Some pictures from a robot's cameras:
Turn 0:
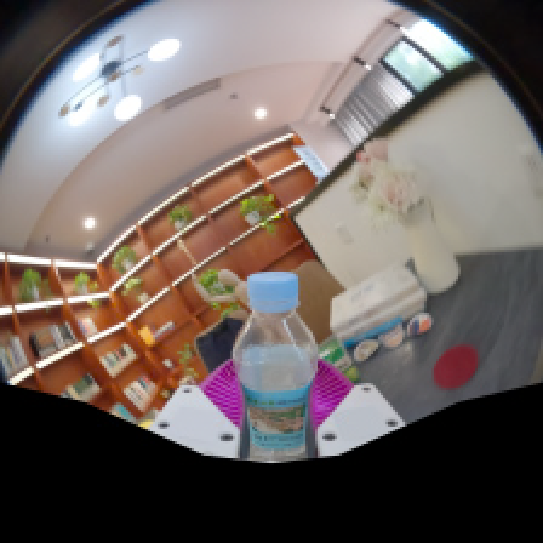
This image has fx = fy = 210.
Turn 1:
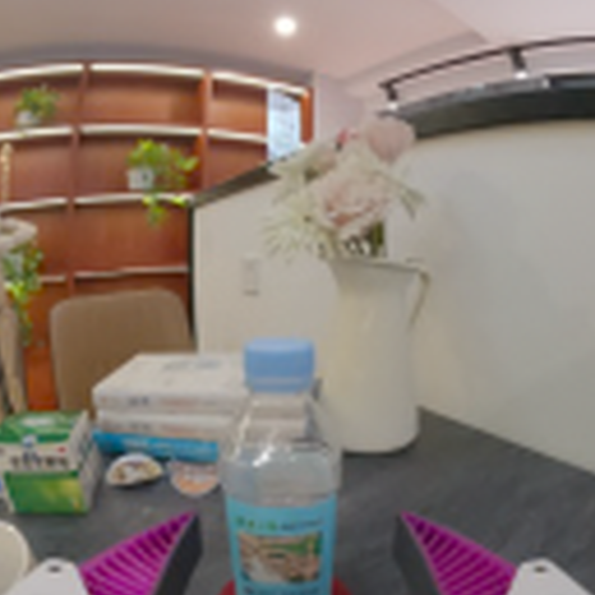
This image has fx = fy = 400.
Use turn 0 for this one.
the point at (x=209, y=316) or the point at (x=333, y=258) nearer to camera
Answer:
point at (x=333, y=258)
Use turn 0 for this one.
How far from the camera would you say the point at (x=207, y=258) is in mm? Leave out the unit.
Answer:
2295
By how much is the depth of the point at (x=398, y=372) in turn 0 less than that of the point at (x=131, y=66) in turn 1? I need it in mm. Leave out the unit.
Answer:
1730
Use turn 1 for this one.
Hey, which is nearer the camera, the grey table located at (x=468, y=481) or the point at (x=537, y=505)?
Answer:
point at (x=537, y=505)
